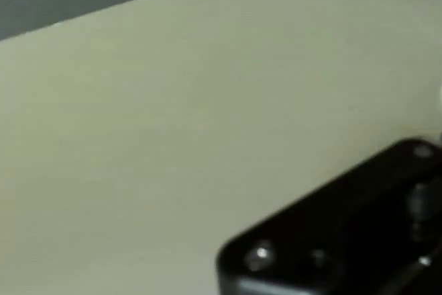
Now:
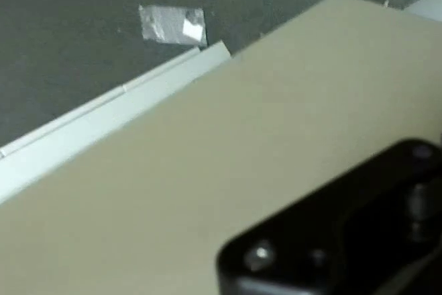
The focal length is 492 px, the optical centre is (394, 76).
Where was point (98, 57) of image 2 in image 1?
out of view
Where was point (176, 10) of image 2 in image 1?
out of view
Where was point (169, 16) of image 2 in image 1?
out of view
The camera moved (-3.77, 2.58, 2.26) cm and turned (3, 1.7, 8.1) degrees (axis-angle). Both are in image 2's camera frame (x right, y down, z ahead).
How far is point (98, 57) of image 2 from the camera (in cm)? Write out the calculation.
Same point in image 1: out of view, so can't triangulate
Depth ≈ 190.7 cm
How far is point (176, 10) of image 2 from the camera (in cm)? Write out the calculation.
Same point in image 1: out of view, so can't triangulate
Depth ≈ 174.6 cm
